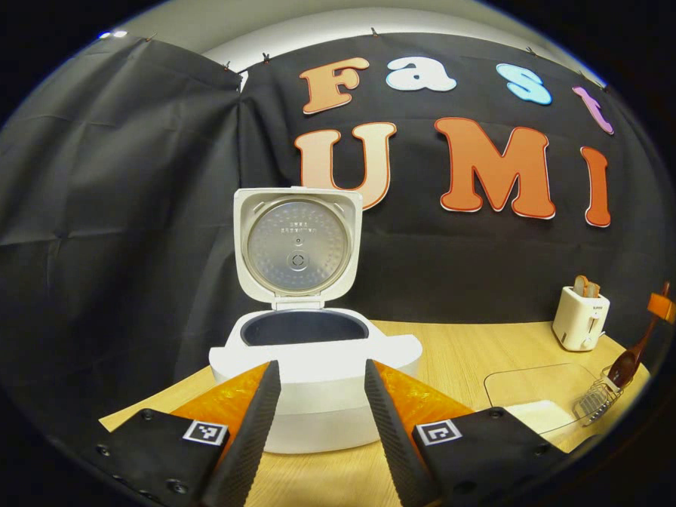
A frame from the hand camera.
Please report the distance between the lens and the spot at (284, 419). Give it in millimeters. Approx. 182 mm.
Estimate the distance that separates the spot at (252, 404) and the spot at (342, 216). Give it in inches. Approx. 15.8 in.
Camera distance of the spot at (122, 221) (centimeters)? Approx. 45.2 cm.
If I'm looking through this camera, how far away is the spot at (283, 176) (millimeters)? Approx. 807 mm.
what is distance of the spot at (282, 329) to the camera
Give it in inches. Approx. 17.3 in.
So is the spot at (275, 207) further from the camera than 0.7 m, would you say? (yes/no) No.
